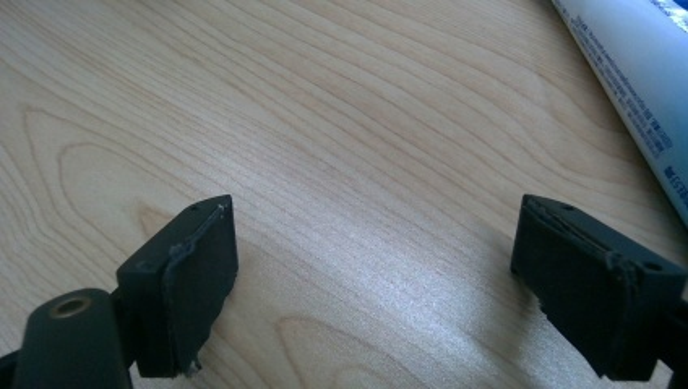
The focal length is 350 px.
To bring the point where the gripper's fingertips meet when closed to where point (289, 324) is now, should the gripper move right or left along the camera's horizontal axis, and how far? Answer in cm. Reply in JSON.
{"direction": "left", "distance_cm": 2.3}

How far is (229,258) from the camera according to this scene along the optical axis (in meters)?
0.087

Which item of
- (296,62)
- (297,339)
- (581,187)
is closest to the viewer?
(297,339)

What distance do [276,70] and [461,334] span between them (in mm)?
116

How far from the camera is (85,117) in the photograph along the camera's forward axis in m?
0.132

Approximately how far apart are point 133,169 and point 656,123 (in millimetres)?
169

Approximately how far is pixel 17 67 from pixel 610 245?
0.211m

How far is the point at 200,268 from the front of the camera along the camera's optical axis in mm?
72

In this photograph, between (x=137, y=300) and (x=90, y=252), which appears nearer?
(x=137, y=300)

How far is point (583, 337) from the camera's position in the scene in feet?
0.218

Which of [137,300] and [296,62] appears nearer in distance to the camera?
[137,300]

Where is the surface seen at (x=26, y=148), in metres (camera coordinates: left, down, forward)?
(0.113, -0.017, 0.125)

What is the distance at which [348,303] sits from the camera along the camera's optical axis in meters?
0.099

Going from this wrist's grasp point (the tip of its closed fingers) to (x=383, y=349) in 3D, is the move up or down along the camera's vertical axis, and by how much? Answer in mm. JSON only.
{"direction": "down", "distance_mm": 33}

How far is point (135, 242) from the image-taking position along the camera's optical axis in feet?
0.354

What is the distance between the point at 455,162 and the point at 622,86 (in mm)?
63

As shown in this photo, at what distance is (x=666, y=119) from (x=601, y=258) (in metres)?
0.074

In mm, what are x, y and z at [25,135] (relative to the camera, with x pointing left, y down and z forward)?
(116, -22, 128)

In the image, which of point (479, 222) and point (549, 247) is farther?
point (479, 222)

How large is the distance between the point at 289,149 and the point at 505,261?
0.256 feet

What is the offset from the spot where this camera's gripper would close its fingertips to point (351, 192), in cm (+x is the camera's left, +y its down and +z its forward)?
(0.6, -0.9, 0.3)

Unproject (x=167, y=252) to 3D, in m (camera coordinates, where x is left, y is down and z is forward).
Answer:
(0.033, 0.011, 0.066)

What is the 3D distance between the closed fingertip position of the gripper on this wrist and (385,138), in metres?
0.032

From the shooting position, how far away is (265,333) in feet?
0.313

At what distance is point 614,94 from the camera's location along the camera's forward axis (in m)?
0.123

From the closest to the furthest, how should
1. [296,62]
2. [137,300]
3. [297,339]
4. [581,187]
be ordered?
1. [137,300]
2. [297,339]
3. [581,187]
4. [296,62]

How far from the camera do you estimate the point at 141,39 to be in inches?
6.00
